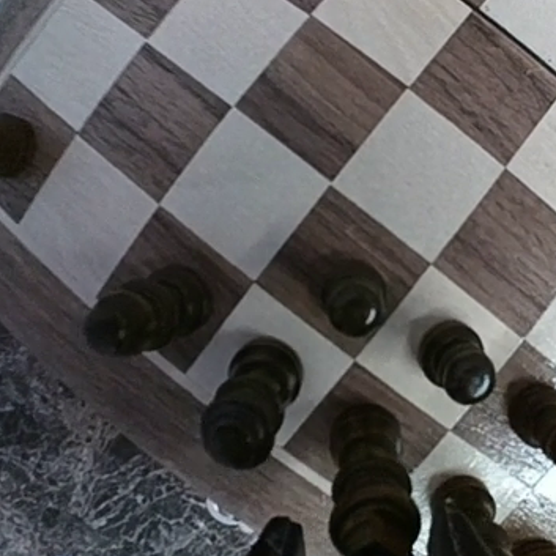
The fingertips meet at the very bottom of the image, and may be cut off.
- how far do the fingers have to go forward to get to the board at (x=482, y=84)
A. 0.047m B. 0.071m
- B. 0.071m
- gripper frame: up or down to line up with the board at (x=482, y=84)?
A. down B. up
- B. up
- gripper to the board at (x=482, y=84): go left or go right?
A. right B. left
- A. right
